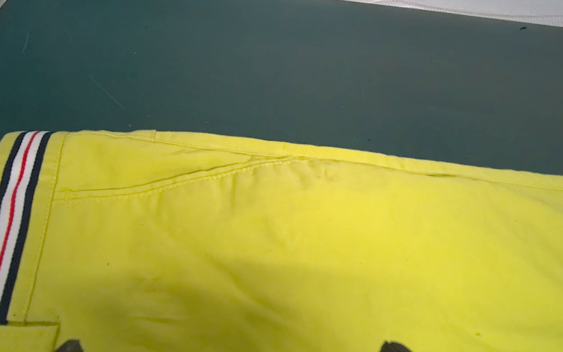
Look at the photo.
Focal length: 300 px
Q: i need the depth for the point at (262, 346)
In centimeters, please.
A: The camera is 14.7 cm from the point at (262, 346).
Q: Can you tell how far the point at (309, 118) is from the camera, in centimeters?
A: It's roughly 25.2 cm from the lens.
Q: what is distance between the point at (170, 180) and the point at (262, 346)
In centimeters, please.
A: Around 10.2 cm.
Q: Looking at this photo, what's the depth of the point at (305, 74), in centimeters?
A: Approximately 28.7 cm.
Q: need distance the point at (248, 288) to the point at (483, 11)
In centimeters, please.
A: Roughly 43.3 cm in a straight line.
